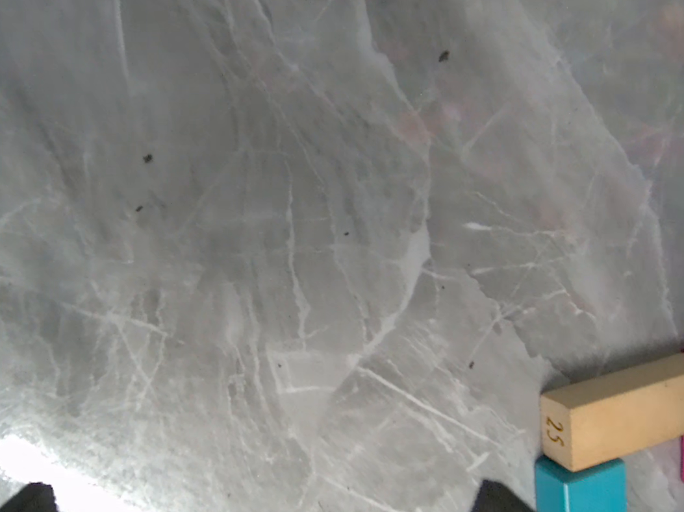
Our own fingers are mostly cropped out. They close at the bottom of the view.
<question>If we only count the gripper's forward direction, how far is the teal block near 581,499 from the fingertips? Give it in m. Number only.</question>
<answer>0.048</answer>
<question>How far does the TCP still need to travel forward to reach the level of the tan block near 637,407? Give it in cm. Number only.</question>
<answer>6.4</answer>
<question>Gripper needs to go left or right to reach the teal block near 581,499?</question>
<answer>right</answer>
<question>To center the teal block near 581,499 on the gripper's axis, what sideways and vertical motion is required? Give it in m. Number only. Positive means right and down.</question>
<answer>(0.118, 0.067)</answer>
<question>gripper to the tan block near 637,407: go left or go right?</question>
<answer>right</answer>
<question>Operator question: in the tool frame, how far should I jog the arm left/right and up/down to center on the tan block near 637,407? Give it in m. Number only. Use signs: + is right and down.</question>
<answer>(0.141, 0.038)</answer>
